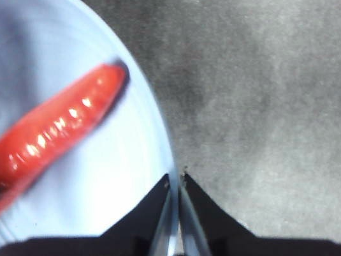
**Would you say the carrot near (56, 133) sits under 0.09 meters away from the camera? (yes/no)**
no

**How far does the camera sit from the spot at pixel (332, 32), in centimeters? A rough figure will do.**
I'd say 16 centimeters.

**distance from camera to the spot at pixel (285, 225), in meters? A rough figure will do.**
Estimated at 0.18 meters.

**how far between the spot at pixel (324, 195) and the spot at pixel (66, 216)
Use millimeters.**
About 155 millimeters apart.

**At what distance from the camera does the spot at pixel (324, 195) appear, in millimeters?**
170 millimeters, roughly.

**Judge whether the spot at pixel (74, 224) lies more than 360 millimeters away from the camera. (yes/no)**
no

